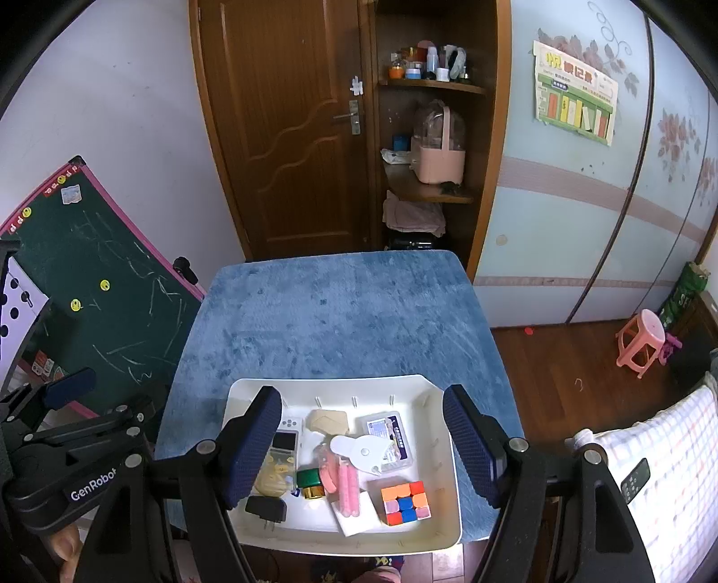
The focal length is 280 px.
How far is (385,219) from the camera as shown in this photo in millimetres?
1256

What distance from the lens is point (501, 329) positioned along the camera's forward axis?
1367 millimetres

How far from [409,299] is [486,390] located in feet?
0.841

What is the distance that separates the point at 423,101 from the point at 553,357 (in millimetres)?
1469

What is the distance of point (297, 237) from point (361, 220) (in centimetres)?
41.8

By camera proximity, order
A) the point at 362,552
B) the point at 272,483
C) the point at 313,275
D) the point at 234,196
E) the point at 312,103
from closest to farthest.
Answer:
the point at 362,552, the point at 272,483, the point at 313,275, the point at 312,103, the point at 234,196

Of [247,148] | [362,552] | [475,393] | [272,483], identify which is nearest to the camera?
[362,552]

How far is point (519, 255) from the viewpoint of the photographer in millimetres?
1005

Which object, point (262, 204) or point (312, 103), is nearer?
point (312, 103)

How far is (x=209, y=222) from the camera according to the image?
4.126 ft

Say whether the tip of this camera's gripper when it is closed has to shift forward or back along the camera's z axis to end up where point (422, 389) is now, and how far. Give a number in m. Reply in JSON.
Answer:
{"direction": "forward", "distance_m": 0.278}

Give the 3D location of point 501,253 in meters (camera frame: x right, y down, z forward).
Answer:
(0.555, -0.258, 1.001)

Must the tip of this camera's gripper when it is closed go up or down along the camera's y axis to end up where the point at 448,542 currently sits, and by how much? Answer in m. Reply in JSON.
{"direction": "down", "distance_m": 0.237}

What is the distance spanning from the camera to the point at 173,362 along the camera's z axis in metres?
0.633

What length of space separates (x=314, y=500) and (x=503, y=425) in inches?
12.78

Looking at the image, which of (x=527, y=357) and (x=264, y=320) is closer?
(x=264, y=320)

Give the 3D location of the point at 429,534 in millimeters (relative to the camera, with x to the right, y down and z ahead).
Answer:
(93, 307, 294)

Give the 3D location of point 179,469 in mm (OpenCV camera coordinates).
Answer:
(-59, 49, 65)

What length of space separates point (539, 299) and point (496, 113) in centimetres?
95.1

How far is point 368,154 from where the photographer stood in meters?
1.258

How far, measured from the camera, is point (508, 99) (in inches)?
21.05

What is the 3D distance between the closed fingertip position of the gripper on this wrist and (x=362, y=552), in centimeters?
27.6

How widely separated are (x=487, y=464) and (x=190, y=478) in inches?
3.79

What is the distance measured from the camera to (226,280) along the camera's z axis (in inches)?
26.85

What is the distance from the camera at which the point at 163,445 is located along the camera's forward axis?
38.3 centimetres

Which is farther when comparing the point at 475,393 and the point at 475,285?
the point at 475,285

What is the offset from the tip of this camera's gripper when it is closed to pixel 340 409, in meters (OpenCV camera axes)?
(-0.039, 0.116, 0.312)
